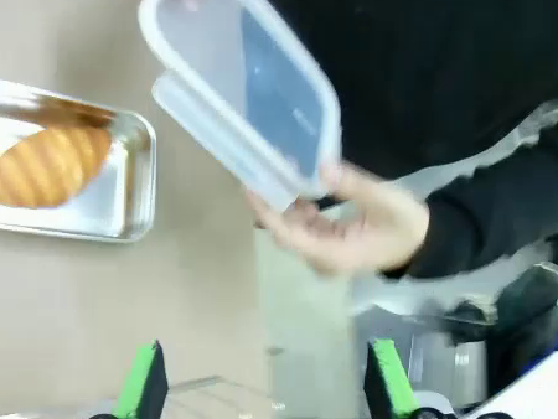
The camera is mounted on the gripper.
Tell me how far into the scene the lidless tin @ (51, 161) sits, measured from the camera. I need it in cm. Roughly 35.4 centimetres.
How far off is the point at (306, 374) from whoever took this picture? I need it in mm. Roughly 1604 millimetres.
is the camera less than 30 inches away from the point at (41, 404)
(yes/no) Yes.
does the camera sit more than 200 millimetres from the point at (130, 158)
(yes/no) Yes.
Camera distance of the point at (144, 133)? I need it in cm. Roughly 41.5 centimetres.
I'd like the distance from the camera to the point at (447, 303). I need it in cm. Roughly 229.5 centimetres.
